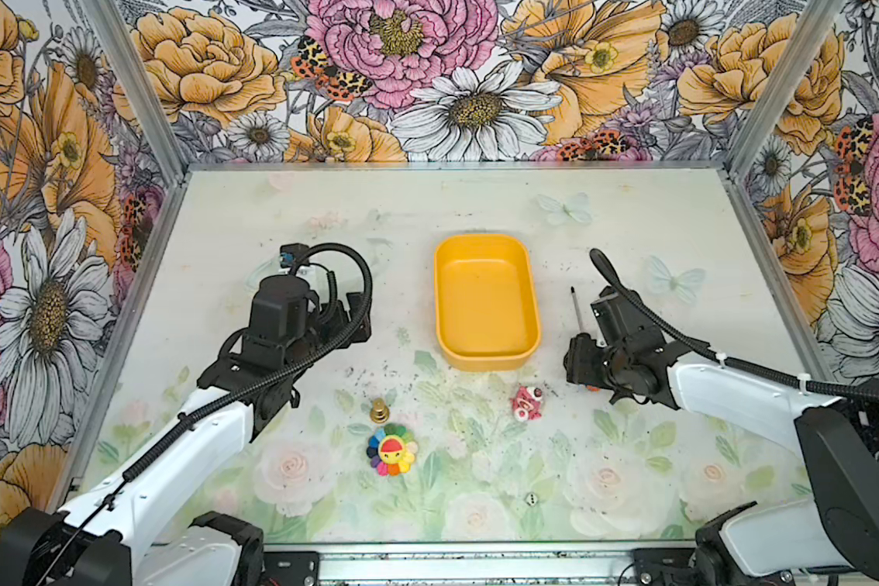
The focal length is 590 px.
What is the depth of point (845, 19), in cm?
95.8
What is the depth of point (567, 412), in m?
0.904
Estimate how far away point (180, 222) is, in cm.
114.8
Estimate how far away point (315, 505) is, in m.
0.817
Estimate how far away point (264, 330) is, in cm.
64.8
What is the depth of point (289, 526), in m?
0.802
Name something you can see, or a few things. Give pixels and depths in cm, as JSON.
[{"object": "pink red small toy", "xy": [525, 402], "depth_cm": 86.4}, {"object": "rainbow flower toy", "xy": [391, 448], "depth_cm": 85.1}]
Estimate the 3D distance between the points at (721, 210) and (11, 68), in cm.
122.8
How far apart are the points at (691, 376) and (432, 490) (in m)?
0.408
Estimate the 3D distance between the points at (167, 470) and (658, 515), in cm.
65.4
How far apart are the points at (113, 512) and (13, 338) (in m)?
0.478
